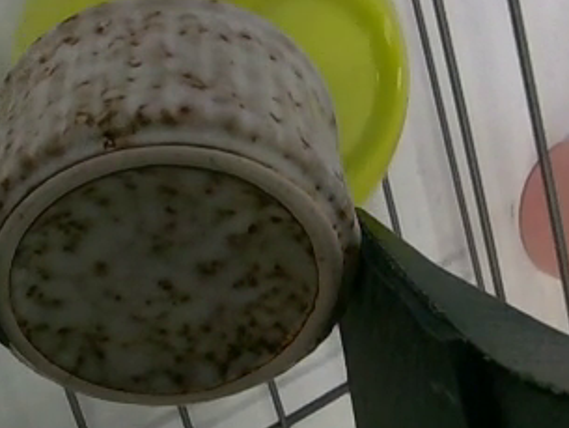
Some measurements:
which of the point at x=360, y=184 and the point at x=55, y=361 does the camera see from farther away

The point at x=360, y=184.

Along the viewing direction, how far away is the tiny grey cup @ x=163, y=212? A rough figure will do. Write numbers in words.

Eleven centimetres.

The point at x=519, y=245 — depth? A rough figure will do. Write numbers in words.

Thirty-three centimetres.

